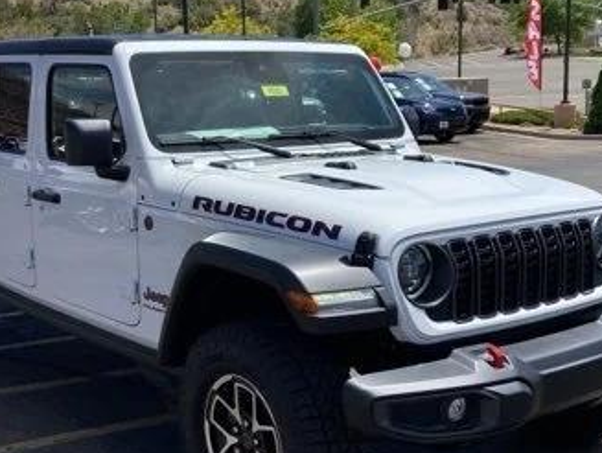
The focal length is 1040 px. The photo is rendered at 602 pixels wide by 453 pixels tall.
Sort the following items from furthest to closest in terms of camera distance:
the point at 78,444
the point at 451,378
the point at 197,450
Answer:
the point at 78,444 > the point at 197,450 > the point at 451,378

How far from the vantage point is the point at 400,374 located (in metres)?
3.35

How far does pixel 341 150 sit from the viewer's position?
4923 mm

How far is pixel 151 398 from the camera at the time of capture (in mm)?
5695

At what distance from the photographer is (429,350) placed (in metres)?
3.64

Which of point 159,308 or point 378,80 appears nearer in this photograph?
point 159,308

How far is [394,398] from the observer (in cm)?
325

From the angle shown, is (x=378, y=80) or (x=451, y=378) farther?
(x=378, y=80)

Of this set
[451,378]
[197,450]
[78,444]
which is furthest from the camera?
[78,444]

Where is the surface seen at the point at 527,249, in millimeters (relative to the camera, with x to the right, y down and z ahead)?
(828, 85, 3830)

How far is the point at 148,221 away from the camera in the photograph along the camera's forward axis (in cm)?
437

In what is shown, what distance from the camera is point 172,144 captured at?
14.8ft

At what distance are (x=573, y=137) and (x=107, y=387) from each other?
2067cm

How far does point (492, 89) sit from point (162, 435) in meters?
50.3

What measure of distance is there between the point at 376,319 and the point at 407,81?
2269cm

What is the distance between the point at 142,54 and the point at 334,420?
2048mm

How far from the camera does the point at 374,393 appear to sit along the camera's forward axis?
324cm

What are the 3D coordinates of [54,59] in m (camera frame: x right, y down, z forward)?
(-1.21, -0.82, 5.14)

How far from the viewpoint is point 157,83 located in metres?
4.68

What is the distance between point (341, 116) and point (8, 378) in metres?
2.56

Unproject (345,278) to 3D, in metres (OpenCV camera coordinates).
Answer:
(0.14, 0.17, 3.43)

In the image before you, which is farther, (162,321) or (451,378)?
(162,321)

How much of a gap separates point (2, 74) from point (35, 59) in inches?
17.8
